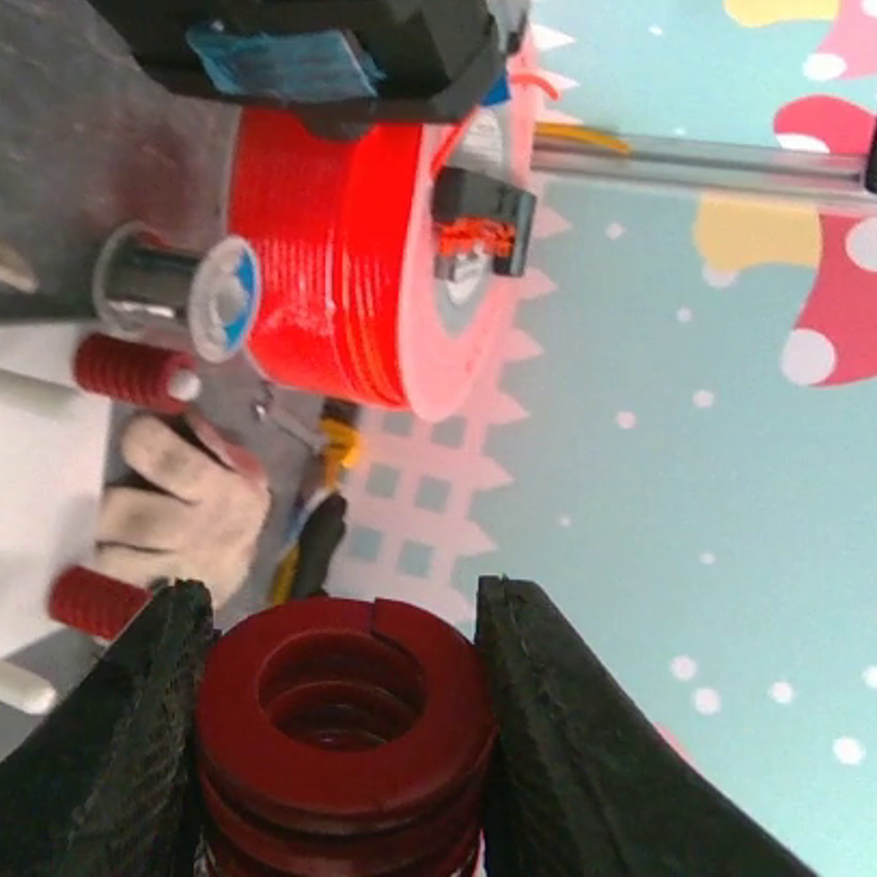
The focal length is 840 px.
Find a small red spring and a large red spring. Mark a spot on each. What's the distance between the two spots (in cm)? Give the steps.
Small red spring: at (143, 376), depth ≈ 38.7 cm
Large red spring: at (345, 725), depth ≈ 9.7 cm
Offset in the image plane ≈ 10.4 cm
Depth offset = 38.7 - 9.7 = 29.0 cm
Straight-line distance = sqrt(offset in the image plane^2 + depth offset^2) = sqrt(10.4^2 + 29.0^2) = 30.8 cm
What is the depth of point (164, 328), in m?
0.43
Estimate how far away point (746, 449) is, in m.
0.71
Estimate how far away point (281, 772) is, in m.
0.08
